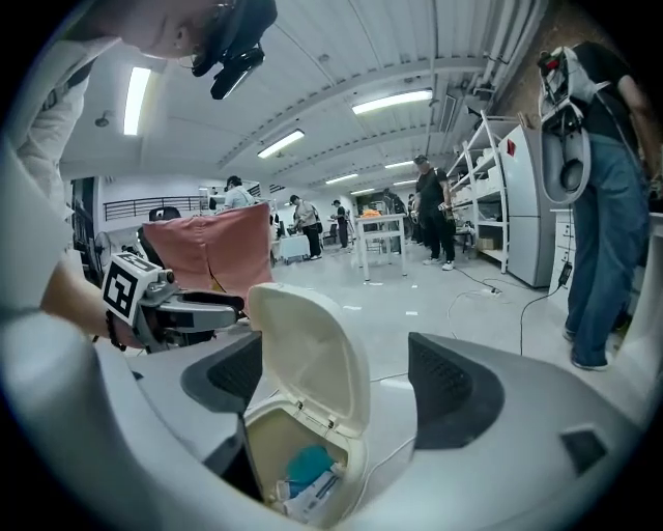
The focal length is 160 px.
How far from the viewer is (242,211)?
2.050 ft

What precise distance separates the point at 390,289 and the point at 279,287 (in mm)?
1620

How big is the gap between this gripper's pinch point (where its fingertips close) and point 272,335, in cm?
13.5

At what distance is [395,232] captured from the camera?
6.124 feet

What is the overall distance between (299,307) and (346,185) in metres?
5.294

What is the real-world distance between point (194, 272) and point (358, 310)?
1178mm

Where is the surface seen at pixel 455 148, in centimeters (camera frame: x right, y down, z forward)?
(257.1, -239.4, 242.1)

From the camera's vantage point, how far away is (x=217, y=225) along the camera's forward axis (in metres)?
0.555

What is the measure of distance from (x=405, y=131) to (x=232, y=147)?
406.3 centimetres

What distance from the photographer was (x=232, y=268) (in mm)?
681

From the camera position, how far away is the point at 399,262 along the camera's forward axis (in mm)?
2612

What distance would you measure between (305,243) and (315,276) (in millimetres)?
1538

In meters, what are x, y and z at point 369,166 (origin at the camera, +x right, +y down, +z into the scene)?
(1.129, -3.094, 4.625)

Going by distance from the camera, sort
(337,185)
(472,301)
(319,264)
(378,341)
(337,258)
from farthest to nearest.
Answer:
(337,185) > (337,258) > (319,264) > (472,301) > (378,341)

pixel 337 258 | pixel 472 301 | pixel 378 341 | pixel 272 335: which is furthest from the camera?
pixel 337 258

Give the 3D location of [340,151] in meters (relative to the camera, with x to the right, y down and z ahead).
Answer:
(0.148, -2.952, 3.750)

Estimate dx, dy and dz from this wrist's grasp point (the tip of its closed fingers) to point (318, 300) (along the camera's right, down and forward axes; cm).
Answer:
(-0.7, -1.9, 2.8)

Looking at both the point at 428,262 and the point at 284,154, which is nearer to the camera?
the point at 428,262

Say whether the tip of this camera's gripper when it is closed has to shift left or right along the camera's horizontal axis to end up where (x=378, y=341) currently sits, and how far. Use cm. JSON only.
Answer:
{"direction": "right", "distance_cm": 27.9}

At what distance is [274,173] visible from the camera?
4.645 metres

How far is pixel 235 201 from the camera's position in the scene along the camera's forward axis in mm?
1566

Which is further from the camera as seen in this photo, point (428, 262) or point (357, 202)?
point (357, 202)

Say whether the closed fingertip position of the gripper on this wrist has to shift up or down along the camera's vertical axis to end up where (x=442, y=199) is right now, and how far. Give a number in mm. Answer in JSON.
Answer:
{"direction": "up", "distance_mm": 922}

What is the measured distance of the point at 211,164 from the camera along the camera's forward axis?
312.3 centimetres

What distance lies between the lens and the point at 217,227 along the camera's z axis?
21.91 inches

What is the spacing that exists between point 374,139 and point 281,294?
4519 millimetres

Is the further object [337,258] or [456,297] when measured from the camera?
[337,258]
